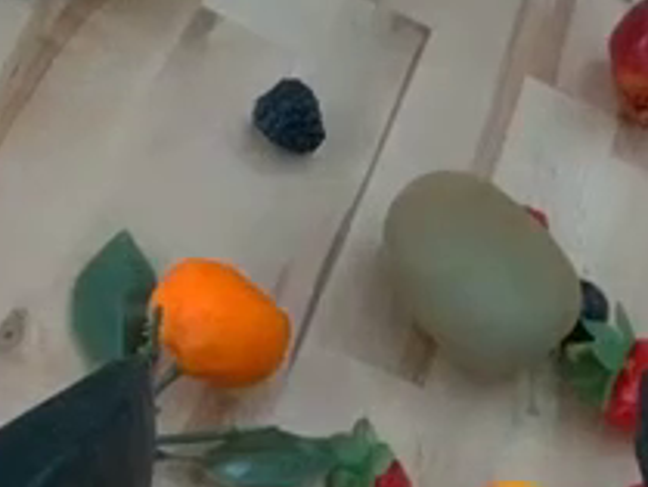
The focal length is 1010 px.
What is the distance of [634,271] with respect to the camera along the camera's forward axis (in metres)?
0.385

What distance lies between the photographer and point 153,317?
29.0 centimetres

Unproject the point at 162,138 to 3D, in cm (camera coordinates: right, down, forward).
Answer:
(-5.7, -3.7, 35.5)

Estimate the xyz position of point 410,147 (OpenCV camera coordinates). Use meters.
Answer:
(0.033, -0.037, 0.384)

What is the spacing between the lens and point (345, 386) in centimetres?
32.8

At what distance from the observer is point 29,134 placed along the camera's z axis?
0.340 metres

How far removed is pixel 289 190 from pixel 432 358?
0.254 feet

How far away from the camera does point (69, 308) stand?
0.314 m

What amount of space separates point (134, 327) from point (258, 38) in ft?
0.444

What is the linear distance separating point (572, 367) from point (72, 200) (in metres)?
0.178

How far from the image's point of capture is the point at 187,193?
0.347 meters

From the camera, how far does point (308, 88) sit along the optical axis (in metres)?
0.362

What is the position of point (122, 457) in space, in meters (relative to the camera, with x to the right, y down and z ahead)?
(-0.019, 0.020, 0.093)

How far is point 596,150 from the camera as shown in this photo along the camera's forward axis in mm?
410

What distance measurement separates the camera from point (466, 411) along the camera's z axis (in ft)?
1.102

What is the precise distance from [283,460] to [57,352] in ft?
0.251

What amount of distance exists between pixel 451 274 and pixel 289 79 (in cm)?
9.7
